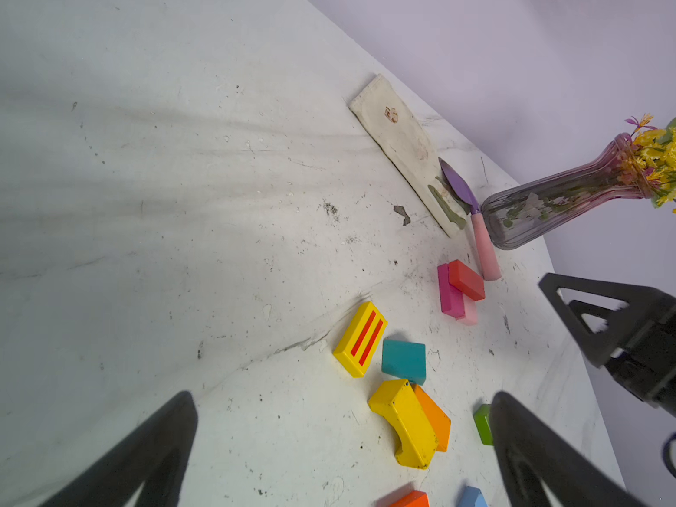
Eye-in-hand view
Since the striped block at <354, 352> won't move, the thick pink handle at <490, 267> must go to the left in the image to meet it.
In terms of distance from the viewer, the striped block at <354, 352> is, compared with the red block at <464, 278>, closer.
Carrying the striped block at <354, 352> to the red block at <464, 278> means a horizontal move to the right in the frame.
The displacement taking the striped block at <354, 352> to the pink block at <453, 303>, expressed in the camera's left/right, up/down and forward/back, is 5.0 inches right, 0.6 inches up and 4.8 inches forward.
